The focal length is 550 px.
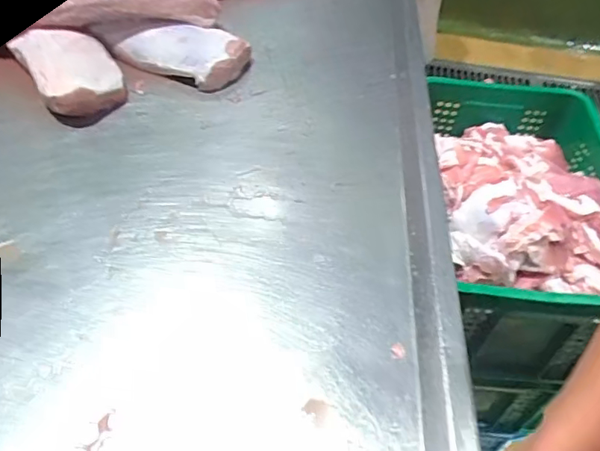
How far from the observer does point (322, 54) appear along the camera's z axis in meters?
1.044

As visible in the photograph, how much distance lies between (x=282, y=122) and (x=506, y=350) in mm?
541

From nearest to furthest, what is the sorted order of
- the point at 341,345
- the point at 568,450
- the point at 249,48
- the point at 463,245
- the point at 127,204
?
the point at 568,450 < the point at 341,345 < the point at 127,204 < the point at 463,245 < the point at 249,48

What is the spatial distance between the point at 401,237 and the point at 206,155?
1.054 ft

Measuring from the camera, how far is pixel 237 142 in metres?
0.864

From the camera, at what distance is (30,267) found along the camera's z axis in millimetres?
689

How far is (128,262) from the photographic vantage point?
0.696 m

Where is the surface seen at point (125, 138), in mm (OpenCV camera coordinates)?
(-273, -136, 858)

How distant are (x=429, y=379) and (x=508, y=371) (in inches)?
17.87

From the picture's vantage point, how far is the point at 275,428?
1.848 ft

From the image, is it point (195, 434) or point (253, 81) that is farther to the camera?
point (253, 81)

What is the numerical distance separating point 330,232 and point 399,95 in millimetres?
329

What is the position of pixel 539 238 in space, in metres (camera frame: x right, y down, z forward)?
(0.362, 0.020, 0.831)

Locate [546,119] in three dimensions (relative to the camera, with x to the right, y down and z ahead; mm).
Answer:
(514, -222, 1145)

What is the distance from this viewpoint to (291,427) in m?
0.564

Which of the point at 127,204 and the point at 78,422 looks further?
the point at 127,204

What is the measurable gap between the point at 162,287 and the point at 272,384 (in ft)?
0.605

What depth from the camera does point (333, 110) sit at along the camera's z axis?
934 mm

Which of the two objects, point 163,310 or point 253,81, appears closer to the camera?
point 163,310

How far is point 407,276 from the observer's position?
0.697m

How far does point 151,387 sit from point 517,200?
2.054ft

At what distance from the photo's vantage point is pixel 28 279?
675mm

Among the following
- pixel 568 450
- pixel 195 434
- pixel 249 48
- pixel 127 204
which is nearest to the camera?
pixel 568 450
